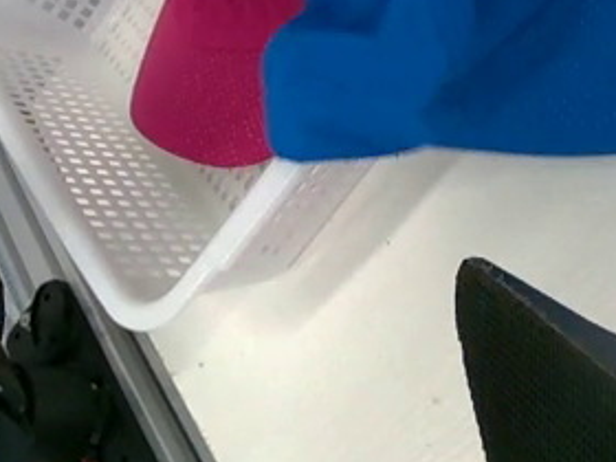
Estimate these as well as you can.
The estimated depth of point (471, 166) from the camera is 18in.
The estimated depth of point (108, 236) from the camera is 18in.
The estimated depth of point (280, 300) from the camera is 20in.
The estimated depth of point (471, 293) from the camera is 6in.
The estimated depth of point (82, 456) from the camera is 21in.
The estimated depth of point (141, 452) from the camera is 21in.
